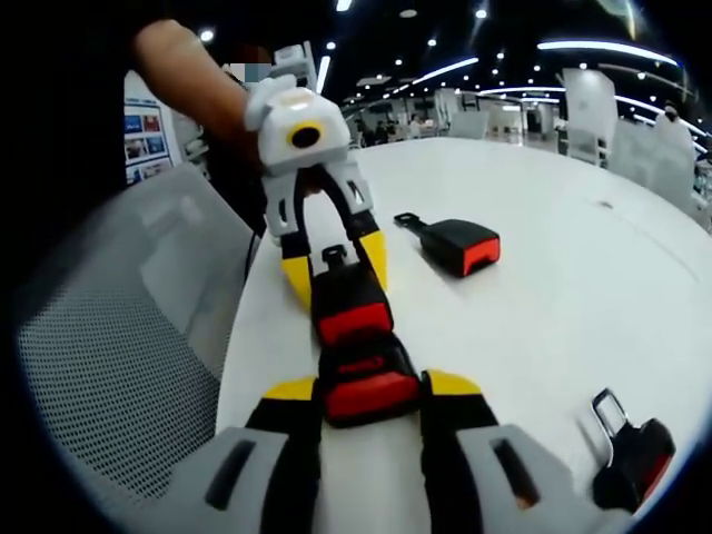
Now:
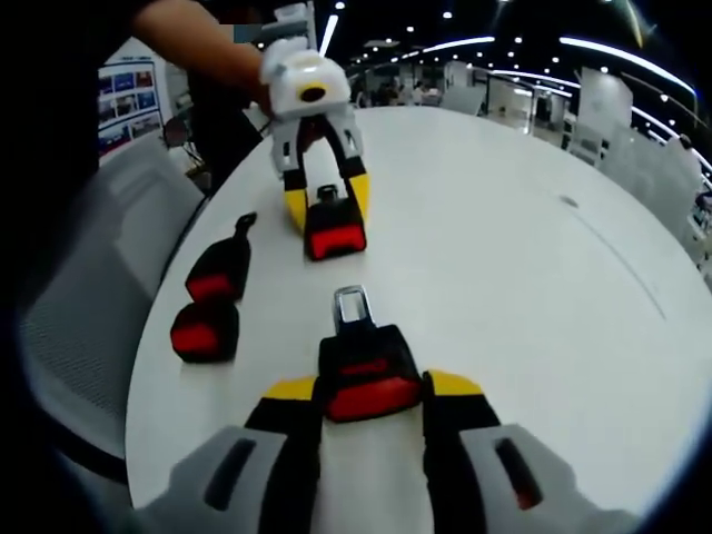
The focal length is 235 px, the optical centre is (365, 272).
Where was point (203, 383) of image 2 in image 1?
[375, 448]
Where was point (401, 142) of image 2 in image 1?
[441, 171]
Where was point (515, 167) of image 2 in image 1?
[549, 181]
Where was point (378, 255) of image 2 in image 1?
[506, 269]
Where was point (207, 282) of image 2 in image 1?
[350, 315]
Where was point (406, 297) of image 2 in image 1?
[550, 299]
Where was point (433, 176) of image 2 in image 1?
[496, 198]
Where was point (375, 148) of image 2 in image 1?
[422, 178]
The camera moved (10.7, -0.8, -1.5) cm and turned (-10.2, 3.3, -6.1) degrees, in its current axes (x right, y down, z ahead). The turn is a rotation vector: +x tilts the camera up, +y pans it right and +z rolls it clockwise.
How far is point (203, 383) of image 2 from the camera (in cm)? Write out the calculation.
Match in image 1: (375, 448)
Lens distortion: too large to triangulate
Estimated depth ≈ 12.4 cm
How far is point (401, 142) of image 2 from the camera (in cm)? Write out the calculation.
Match in image 1: (441, 171)
Lens distortion: too large to triangulate
Estimated depth ≈ 50.2 cm
